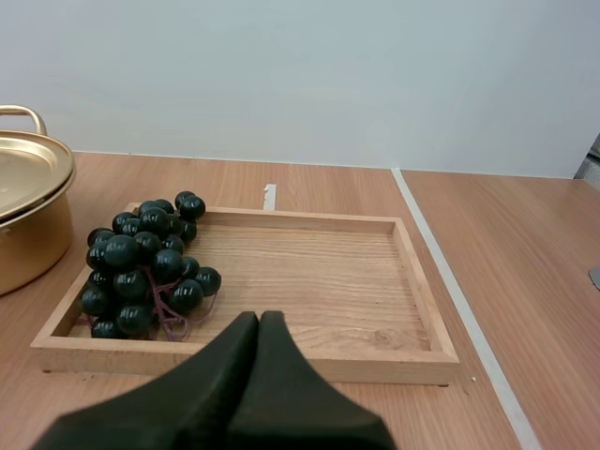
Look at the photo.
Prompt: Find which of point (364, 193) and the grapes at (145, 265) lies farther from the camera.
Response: For point (364, 193) versus the grapes at (145, 265), the deeper object is point (364, 193).

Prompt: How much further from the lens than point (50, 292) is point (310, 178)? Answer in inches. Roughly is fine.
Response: Taking point (50, 292) as the reference, point (310, 178) is farther away by 7 inches.

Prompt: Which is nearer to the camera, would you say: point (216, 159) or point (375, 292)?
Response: Comparing point (216, 159) and point (375, 292), the smaller distance from the camera belongs to point (375, 292).

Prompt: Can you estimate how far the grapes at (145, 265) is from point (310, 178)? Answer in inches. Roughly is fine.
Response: Point (310, 178) and the grapes at (145, 265) are 10 inches apart.

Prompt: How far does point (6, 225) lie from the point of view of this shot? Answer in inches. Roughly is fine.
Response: Point (6, 225) is at a depth of 9 inches.

